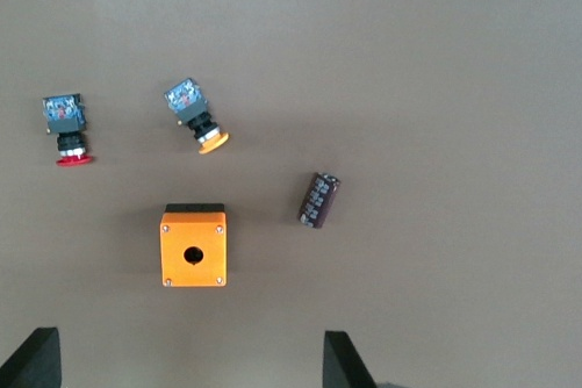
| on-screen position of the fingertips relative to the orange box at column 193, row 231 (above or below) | below |
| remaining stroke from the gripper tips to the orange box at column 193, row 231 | 0.328 m |
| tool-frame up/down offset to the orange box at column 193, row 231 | 0.037 m down |
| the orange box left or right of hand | left |
